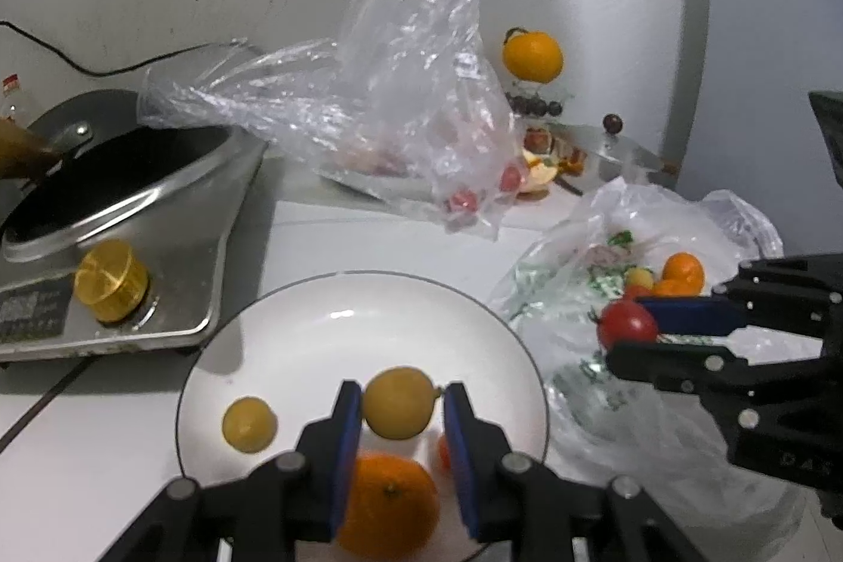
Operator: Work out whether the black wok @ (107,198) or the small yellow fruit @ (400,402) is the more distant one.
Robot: The black wok
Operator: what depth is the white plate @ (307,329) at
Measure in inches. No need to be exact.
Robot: 8 in
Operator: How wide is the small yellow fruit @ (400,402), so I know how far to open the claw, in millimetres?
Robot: 24 mm
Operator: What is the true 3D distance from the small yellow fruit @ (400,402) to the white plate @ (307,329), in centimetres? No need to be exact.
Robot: 12 cm
